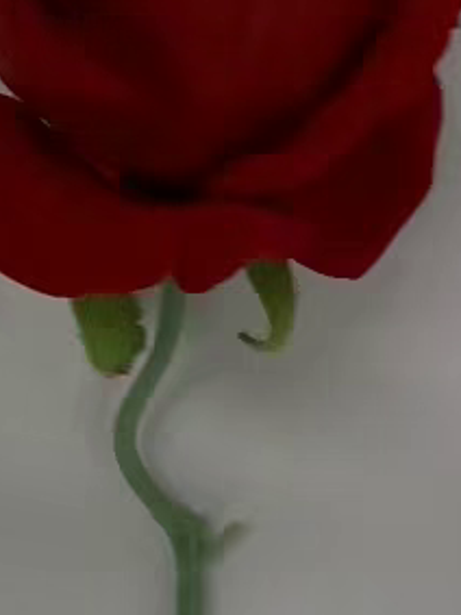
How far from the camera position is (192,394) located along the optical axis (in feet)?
0.56

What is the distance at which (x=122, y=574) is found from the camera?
0.18 m

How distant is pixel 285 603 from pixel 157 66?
0.404 ft

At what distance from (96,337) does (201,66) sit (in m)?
0.08

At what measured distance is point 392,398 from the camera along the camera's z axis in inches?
6.44

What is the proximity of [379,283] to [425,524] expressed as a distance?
51mm

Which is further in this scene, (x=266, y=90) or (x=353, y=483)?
(x=353, y=483)

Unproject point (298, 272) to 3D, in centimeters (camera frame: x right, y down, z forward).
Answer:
(1.3, -0.7, 16.0)

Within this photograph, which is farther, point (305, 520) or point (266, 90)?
point (305, 520)

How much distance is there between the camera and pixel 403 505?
169 mm

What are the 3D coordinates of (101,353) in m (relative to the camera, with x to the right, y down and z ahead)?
(-0.024, 0.009, 0.165)

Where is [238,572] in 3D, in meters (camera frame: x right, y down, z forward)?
(0.002, 0.055, 0.180)

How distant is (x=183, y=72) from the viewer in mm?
97

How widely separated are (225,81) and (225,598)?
4.77 inches

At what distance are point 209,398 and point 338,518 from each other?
1.41 inches

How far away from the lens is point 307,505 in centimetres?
17.3

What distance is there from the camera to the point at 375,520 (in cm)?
17.1

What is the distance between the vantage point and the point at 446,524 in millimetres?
169

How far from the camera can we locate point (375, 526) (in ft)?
0.56
